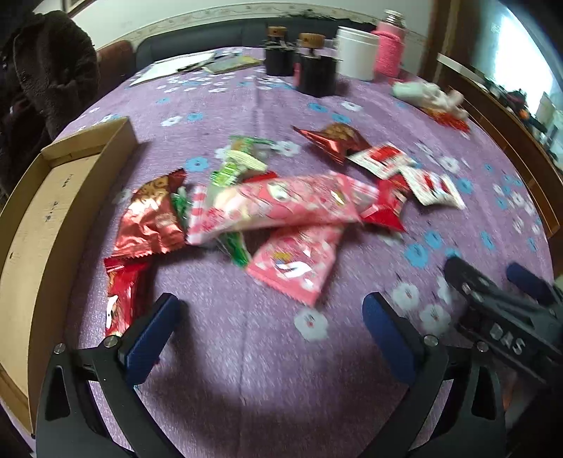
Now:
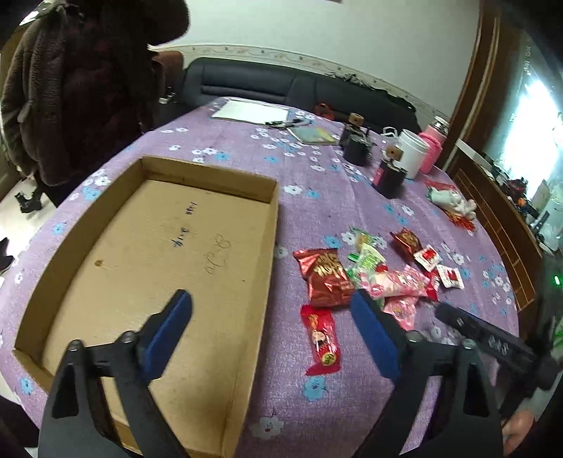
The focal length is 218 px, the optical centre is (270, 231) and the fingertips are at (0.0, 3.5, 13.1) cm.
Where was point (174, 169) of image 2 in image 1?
[60, 150]
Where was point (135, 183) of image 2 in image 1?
[42, 175]
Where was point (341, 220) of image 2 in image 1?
[222, 134]
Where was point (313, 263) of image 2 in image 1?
[135, 198]
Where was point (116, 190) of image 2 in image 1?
[23, 188]
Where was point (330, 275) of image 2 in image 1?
[147, 209]
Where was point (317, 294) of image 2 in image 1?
[123, 241]
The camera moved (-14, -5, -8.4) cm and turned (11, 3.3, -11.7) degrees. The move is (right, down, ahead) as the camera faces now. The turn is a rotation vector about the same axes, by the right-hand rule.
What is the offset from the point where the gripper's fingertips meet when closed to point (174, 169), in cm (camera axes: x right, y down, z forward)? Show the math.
In image 1: (60, 150)
Lens distortion: too large to triangulate
Estimated depth ~ 26.3 cm
Right of the camera ~ -12.9 cm
Down from the camera ~ -8.3 cm
From the fingertips = (right, down, depth) - fingertips = (-12.9, -8.3, 26.3) - (0.0, 3.5, 13.1) = (-12.9, -11.8, 13.2) cm
Between the fingers? no
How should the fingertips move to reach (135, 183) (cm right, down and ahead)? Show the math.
In image 1: (42, 175)
Lens distortion: too large to triangulate
Estimated depth ~ 25.2 cm
Right of the camera ~ -18.6 cm
Down from the camera ~ -6.6 cm
From the fingertips = (right, down, depth) - fingertips = (-18.6, -6.6, 25.2) - (0.0, 3.5, 13.1) = (-18.6, -10.1, 12.1) cm
Between the fingers? no
